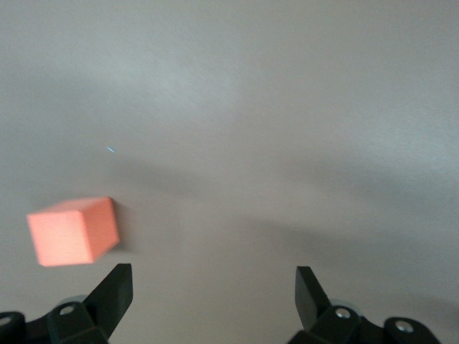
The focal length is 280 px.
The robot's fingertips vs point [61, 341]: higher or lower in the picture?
higher
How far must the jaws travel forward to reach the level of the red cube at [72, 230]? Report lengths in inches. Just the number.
4.3
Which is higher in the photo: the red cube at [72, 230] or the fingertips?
the red cube at [72, 230]
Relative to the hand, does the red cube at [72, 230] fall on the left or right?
left
